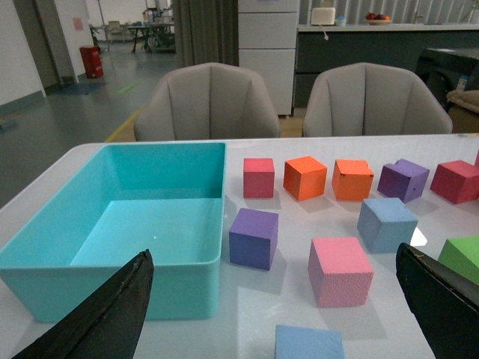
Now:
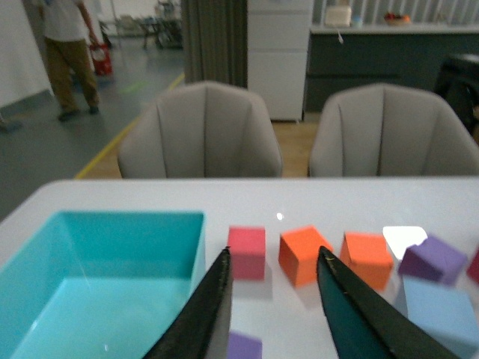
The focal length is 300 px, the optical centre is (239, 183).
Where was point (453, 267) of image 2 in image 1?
[419, 177]
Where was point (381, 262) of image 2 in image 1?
[364, 174]
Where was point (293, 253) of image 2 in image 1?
[296, 170]
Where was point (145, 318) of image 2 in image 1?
[182, 221]
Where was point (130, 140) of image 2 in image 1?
[144, 112]
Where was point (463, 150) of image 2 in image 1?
[433, 114]
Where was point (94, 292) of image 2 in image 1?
[137, 208]
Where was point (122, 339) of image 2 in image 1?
[166, 233]
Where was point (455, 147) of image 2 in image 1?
[426, 112]
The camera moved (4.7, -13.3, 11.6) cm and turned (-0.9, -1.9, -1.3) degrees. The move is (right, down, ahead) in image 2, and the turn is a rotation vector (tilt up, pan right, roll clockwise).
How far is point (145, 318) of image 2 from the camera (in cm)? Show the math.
Match in image 1: (182, 221)
Lens distortion: small
Without the rotation = (182, 221) rotated by (0.9, 1.9, 1.3) degrees = (192, 215)
Parallax in y = 215 - 318 = -103 px
Pixels from centre = 215 - 183 = 32 px
Depth = (focal length * move down - pixels from centre * move ahead) / parallax = (300 * (-13.3) - 32 * 11.6) / (-103) = (-3990 - 371.2) / (-103) = -4361.2 / (-103) = 42.3 cm
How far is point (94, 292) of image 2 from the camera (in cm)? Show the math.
Match in image 1: (137, 208)
Lens distortion: small
Without the rotation = (137, 208) rotated by (0.9, 1.9, 1.3) degrees = (148, 201)
Parallax in y = 201 - 292 = -91 px
Pixels from centre = 201 - 183 = 18 px
Depth = (focal length * move down - pixels from centre * move ahead) / parallax = (300 * (-13.3) - 18 * 11.6) / (-91) = (-3990 - 208.8) / (-91) = -4198.8 / (-91) = 46.1 cm
